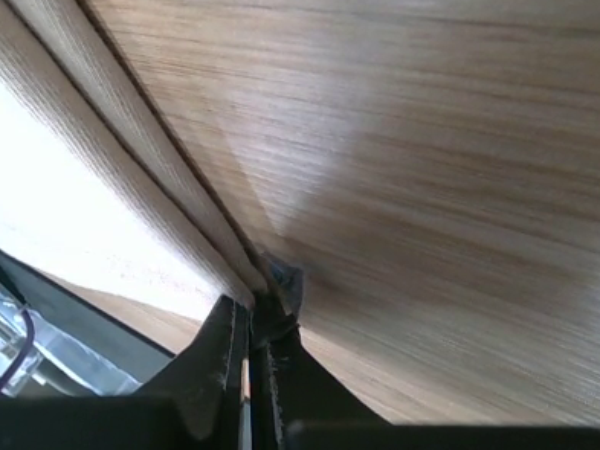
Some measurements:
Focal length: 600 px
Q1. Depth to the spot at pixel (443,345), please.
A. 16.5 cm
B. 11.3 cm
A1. B

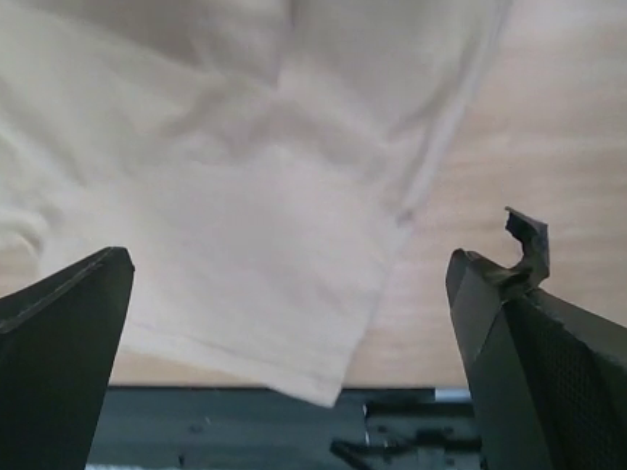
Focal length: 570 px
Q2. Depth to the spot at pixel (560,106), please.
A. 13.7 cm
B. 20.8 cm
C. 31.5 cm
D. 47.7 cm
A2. B

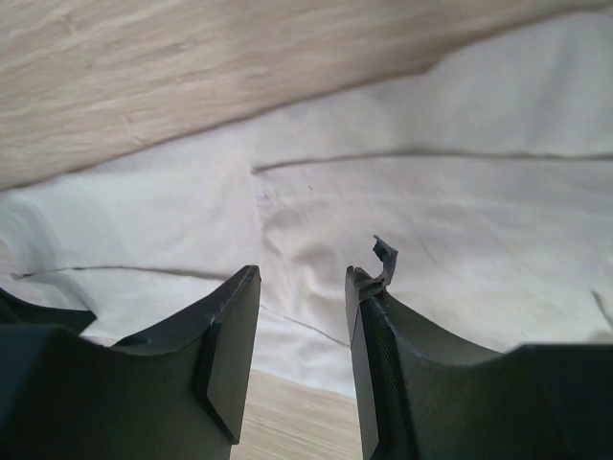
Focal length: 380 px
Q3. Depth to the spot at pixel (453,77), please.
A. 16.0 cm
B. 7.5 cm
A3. A

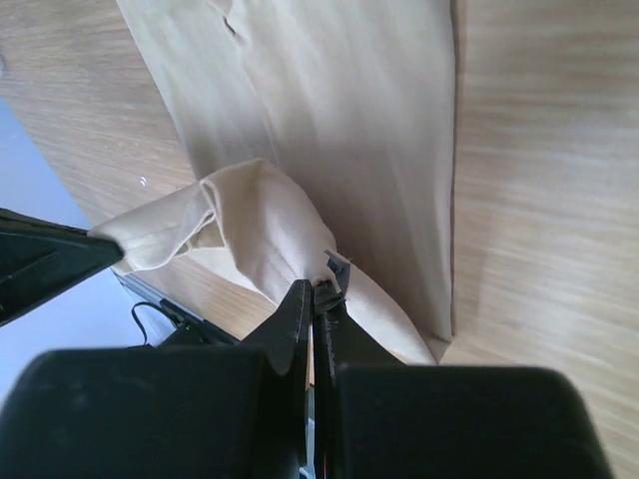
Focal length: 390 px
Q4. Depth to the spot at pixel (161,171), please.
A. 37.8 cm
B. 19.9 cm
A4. A

